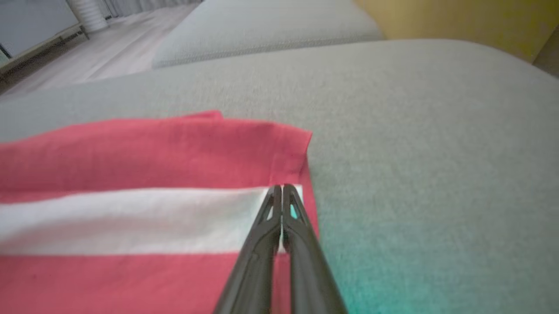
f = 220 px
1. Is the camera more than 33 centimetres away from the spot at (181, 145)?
no
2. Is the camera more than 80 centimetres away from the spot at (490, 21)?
no
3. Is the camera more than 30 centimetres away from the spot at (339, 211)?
no
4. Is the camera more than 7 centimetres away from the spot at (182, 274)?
yes
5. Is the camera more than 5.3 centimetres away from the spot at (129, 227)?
yes
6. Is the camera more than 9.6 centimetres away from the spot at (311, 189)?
yes
